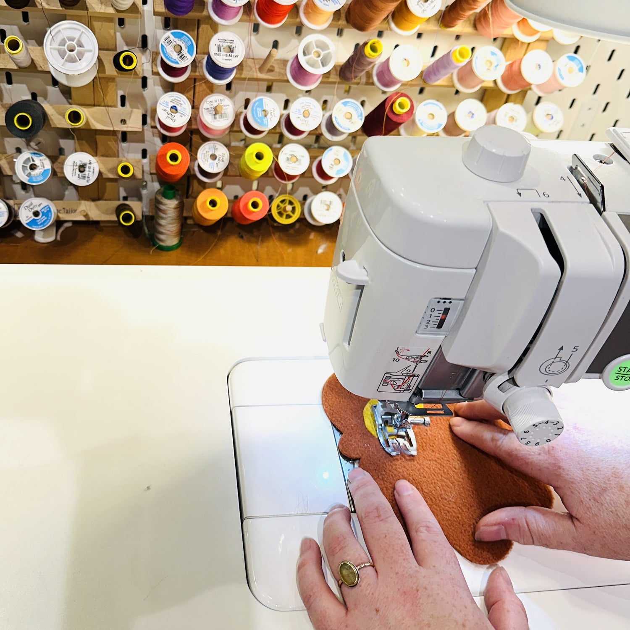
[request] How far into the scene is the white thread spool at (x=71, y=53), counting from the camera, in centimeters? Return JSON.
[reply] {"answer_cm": 69.4}
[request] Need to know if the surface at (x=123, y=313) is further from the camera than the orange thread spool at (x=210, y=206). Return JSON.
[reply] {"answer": false}
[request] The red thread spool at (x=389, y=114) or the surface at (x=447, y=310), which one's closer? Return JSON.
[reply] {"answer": "surface at (x=447, y=310)"}
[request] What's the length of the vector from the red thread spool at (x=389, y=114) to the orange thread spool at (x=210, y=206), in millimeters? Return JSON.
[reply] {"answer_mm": 184}
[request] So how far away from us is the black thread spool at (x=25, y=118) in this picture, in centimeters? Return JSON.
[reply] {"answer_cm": 72.7}
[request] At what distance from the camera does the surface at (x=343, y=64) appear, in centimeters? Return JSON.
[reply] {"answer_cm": 78.1}
